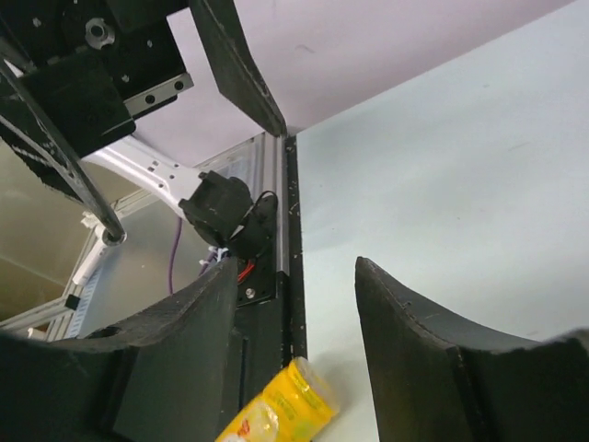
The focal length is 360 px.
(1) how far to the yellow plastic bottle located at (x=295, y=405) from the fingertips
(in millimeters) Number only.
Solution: 246
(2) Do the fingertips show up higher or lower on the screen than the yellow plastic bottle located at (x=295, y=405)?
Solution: higher
